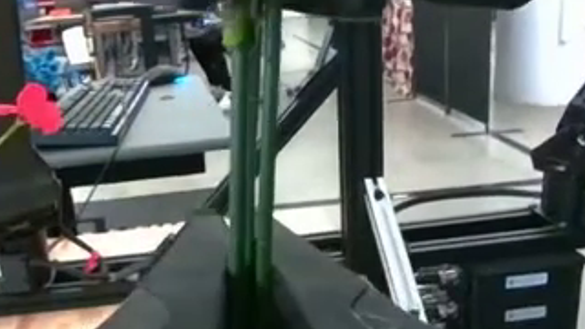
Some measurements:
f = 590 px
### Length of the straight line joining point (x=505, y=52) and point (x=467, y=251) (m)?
3.48 metres

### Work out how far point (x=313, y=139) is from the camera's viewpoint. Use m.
0.64 metres

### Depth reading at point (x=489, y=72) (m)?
3.87 metres

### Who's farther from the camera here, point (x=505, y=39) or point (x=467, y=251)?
point (x=505, y=39)

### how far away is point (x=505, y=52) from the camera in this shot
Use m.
3.89 metres

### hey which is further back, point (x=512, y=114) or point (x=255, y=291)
point (x=512, y=114)

